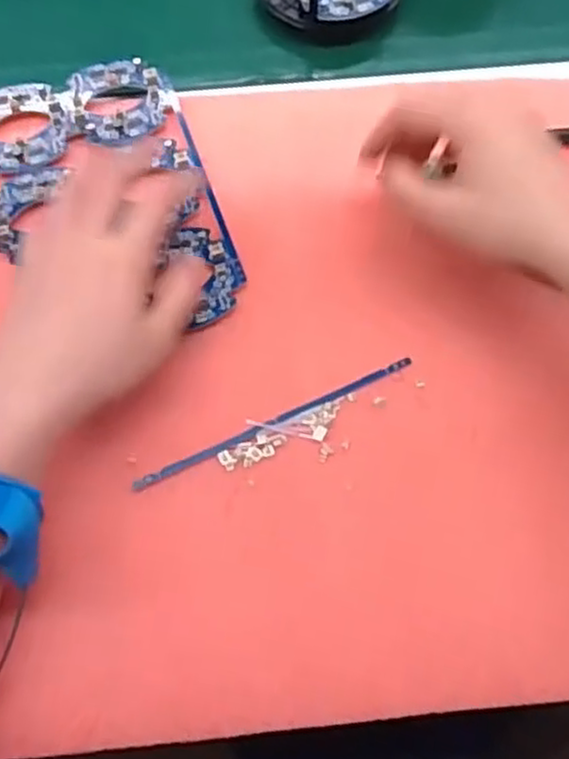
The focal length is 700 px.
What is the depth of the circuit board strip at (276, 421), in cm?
38.6
